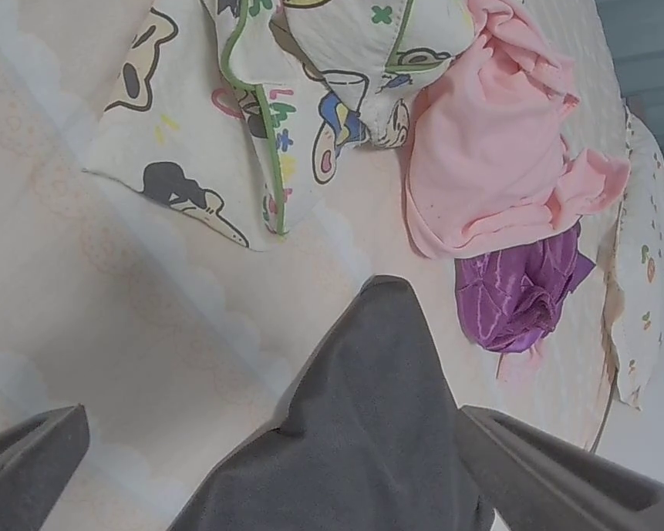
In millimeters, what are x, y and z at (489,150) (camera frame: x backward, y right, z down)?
(-219, 91, -64)

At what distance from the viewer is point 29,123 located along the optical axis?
10.7cm

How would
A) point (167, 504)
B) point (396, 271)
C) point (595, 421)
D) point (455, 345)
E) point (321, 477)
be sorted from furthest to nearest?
point (595, 421)
point (455, 345)
point (396, 271)
point (321, 477)
point (167, 504)

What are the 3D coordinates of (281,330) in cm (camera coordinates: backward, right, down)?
(-19.5, -2.4, 3.2)

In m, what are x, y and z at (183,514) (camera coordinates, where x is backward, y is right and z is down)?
(-0.158, -0.062, 0.114)

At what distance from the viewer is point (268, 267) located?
0.611 feet

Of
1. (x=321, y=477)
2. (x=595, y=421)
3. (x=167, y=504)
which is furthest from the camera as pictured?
(x=595, y=421)

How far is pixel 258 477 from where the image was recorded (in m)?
0.170

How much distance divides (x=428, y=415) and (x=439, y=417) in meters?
0.012

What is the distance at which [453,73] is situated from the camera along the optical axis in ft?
0.648

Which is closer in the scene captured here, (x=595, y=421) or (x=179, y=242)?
(x=179, y=242)

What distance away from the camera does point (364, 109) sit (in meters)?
0.172

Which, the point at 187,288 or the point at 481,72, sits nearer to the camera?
the point at 187,288

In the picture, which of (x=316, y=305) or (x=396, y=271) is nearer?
(x=316, y=305)

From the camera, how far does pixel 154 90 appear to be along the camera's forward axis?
129 millimetres

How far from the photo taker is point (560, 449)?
6.9cm

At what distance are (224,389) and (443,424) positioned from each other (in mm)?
152

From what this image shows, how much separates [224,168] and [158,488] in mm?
142

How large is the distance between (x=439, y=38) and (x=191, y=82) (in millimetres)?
99

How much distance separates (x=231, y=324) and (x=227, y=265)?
0.027 meters

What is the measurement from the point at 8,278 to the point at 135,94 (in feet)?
0.262

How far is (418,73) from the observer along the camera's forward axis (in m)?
0.162

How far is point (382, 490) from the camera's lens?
21.5 centimetres
